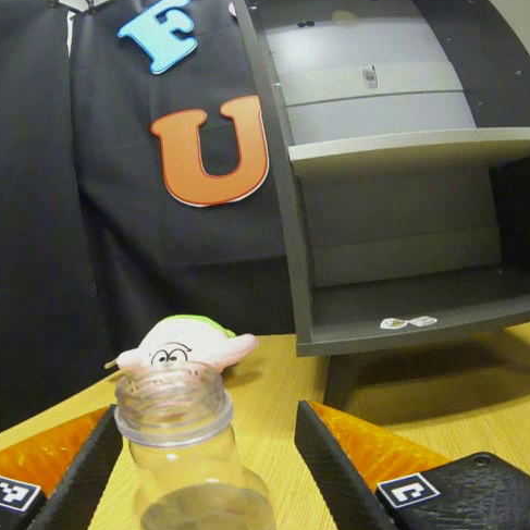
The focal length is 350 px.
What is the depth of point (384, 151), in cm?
29.2
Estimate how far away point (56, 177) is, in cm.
82.1
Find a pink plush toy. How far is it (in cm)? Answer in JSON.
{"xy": [187, 339], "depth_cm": 51.2}
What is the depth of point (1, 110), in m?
0.694
